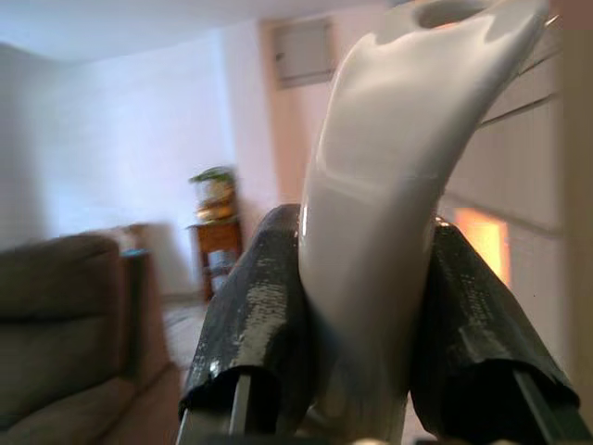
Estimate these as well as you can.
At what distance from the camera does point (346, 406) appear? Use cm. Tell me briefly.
Seen from the camera, point (346, 406) lies at a depth of 6.7 centimetres.
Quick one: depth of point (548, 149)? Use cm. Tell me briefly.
The distance between the lens and point (548, 149) is 93.8 centimetres.
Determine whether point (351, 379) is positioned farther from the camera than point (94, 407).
No
